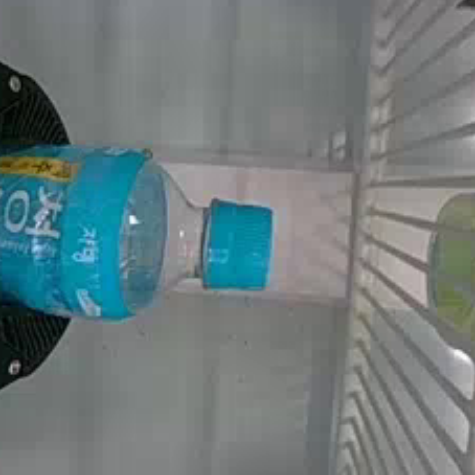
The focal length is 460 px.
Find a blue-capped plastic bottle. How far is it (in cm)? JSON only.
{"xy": [55, 229], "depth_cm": 13.9}
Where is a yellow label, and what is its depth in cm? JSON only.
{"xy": [53, 168], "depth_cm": 14.8}
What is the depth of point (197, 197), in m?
0.310
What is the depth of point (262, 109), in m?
0.308
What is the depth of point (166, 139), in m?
0.317
